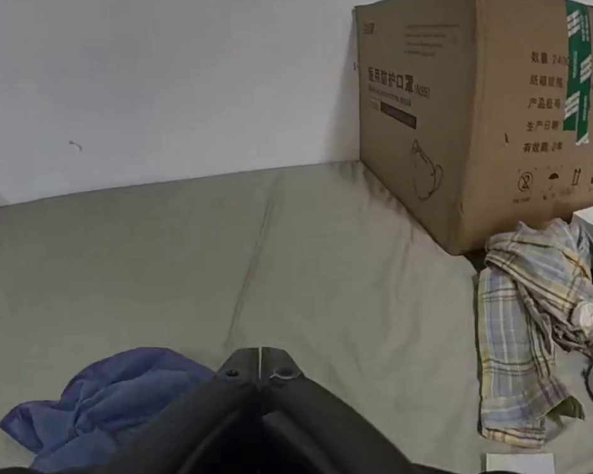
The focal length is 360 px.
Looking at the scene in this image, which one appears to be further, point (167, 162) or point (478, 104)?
point (167, 162)

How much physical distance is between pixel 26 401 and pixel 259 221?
590 millimetres

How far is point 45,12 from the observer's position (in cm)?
75.5

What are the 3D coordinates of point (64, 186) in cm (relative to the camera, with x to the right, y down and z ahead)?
(-79.0, -16.0, 104.3)

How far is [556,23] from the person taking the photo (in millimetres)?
458

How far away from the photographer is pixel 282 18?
91.4 cm

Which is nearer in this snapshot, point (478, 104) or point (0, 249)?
point (478, 104)

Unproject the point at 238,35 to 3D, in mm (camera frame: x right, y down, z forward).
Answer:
(-160, -583, 918)

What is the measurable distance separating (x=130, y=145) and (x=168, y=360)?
2.706ft

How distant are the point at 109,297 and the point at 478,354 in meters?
0.600

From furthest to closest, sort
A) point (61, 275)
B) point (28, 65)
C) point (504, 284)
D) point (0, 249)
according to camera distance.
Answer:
point (28, 65) > point (0, 249) > point (61, 275) > point (504, 284)

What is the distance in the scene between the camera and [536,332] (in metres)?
0.430

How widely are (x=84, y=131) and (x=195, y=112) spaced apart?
0.373m

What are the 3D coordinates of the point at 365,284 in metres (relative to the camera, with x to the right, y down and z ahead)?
(0.115, 0.081, 0.596)

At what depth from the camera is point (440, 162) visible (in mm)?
664

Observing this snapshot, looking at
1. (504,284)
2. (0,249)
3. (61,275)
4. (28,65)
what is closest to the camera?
(504,284)

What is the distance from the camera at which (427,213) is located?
0.745 meters

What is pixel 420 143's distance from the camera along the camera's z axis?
28.95 inches

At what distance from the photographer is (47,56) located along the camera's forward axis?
0.826 m

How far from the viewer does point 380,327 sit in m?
0.508

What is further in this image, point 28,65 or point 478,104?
point 28,65

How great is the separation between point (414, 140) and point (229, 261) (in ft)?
1.564

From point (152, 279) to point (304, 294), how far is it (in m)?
0.282
